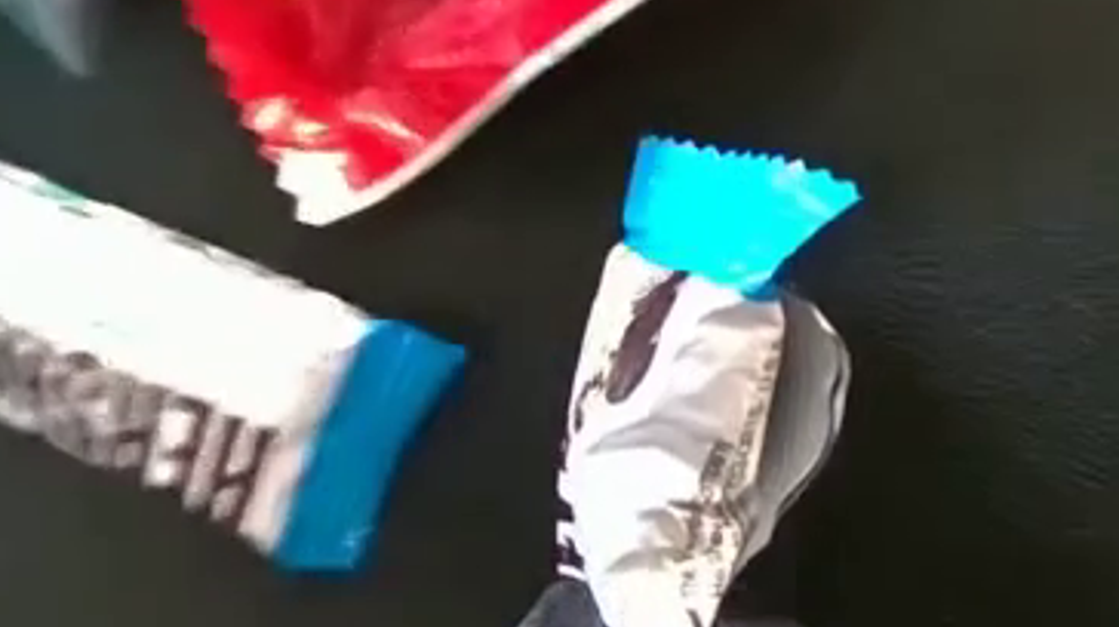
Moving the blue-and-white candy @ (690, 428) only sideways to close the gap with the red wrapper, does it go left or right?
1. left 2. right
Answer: 1.
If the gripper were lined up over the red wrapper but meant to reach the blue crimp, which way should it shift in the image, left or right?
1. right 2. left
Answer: 1.
